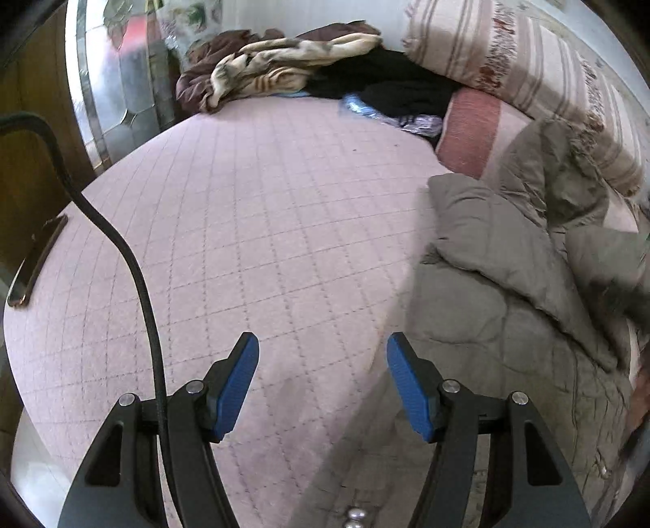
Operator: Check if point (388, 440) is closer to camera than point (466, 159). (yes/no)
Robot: Yes.
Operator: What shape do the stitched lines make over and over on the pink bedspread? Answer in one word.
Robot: Squares
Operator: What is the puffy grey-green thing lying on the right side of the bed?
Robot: It looks like a padded, quilted jacket.
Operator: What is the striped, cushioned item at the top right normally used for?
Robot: It is a pillow, normally used for resting your head on.
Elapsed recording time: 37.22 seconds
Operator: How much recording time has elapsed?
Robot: 37.22 seconds
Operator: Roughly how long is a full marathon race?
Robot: About 42.2 kilometres
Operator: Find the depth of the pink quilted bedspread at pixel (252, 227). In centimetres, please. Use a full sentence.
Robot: The depth of the pink quilted bedspread at pixel (252, 227) is 25.7 cm.
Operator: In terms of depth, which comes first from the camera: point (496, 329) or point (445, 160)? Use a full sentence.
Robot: Out of point (496, 329) and point (445, 160), closest to the camera is point (496, 329).
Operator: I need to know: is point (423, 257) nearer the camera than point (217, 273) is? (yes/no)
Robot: No.
